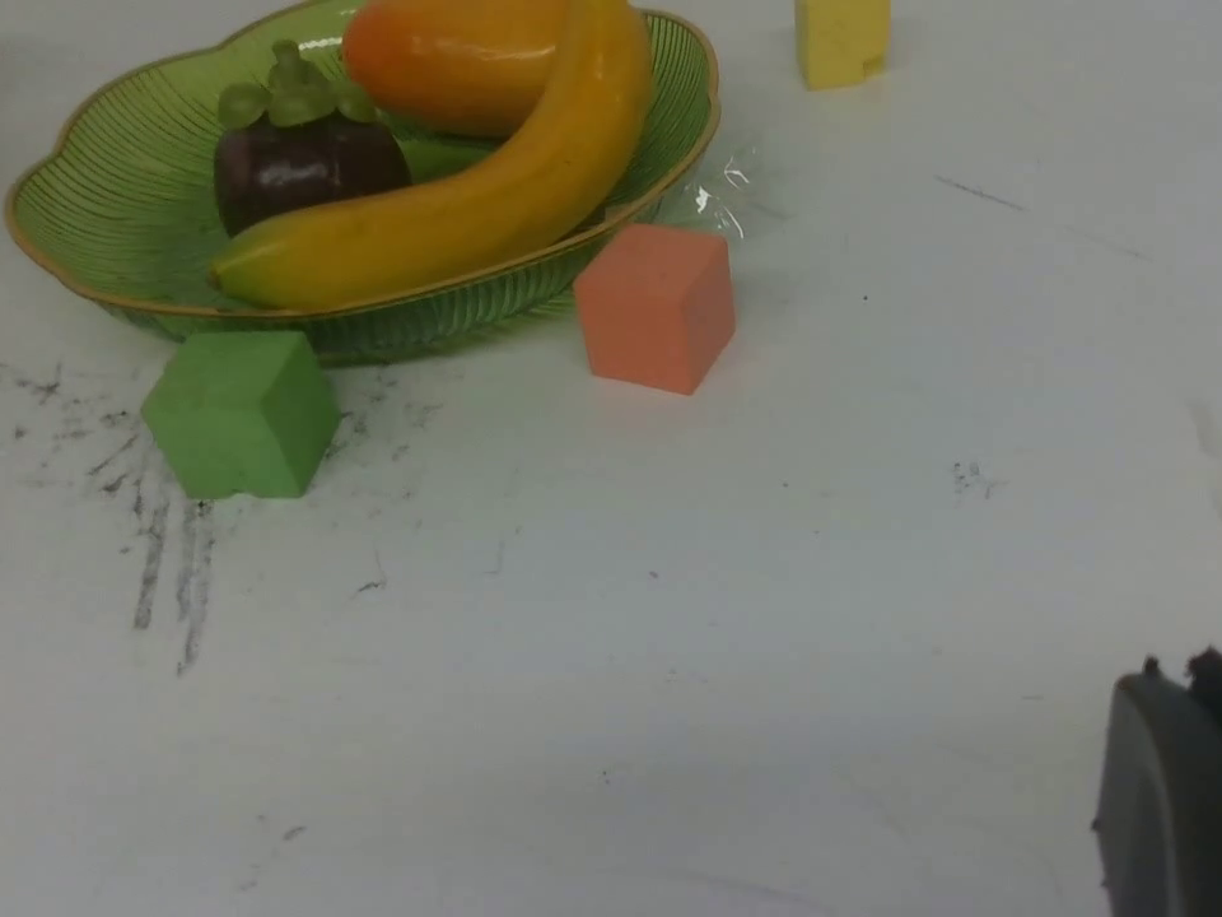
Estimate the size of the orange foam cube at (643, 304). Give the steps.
True size ≈ 5.2 cm
Edges: (575, 293), (734, 320)
Size in the image = √((734 − 575)² + (320 − 293)²) = 161 px
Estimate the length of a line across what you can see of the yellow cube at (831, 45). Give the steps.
True size ≈ 3.7 cm
Edges: (798, 45), (887, 45)
Size in the image = 887 − 798 = 89 px
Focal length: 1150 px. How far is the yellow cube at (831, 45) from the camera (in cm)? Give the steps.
Depth = focal length × true size ÷ size in the image = 1150 × 3.7 ÷ 89 = 47.8 cm
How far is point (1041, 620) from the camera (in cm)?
27.8
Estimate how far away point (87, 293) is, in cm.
34.4
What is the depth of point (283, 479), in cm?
32.7
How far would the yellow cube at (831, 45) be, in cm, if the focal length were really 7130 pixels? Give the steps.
Depth = focal length × true size ÷ size in the image = 7130 × 3.7 ÷ 89 = 296.4 cm
